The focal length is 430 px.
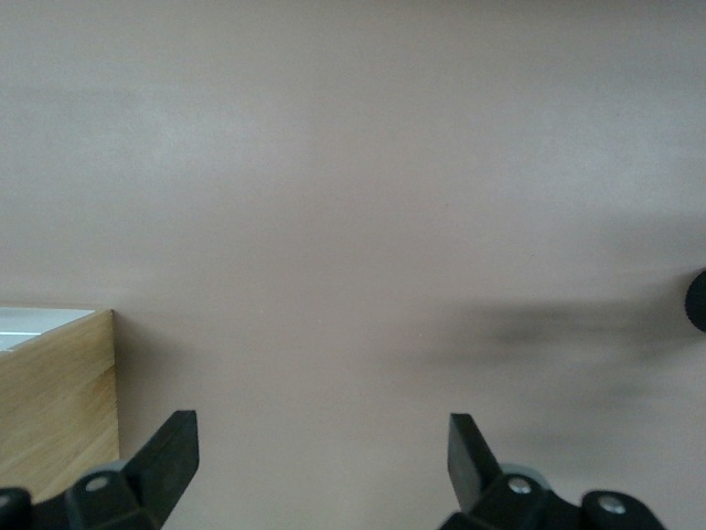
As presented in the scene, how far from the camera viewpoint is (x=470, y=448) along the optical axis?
0.414 ft

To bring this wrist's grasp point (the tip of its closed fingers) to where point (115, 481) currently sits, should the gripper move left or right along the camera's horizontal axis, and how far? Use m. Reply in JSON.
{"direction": "left", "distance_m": 0.050}

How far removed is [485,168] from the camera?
53.2 cm

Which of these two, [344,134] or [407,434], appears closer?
[344,134]

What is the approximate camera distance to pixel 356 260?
54.8cm

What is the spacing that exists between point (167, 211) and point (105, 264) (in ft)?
0.353

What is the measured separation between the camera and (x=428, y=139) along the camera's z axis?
0.526 m

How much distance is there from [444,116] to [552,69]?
142 mm

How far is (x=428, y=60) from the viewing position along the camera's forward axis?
512 mm

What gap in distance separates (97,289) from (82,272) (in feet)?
0.096

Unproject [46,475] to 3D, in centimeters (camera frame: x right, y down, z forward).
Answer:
(-32.7, 22.1, 44.8)

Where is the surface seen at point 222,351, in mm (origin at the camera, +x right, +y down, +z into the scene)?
(-177, 112, 563)

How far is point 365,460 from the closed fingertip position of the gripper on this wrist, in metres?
0.475

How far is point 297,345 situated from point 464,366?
22.5 centimetres

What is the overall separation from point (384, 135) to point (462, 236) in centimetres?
16.1

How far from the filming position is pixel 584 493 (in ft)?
1.963

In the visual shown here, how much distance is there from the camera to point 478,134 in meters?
0.526

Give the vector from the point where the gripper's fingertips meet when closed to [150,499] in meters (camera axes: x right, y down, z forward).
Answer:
(-0.046, 0.005, -0.047)

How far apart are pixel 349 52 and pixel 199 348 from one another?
0.419m

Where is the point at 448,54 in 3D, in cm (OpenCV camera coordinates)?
(11.1, -25.6, 51.2)

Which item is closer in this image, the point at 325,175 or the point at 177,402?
the point at 325,175

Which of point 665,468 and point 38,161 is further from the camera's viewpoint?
point 665,468

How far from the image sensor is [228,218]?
0.537 m

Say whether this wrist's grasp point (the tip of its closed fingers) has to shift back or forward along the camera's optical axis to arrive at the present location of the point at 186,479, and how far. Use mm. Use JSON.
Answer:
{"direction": "back", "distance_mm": 23}

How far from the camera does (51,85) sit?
1.682 ft
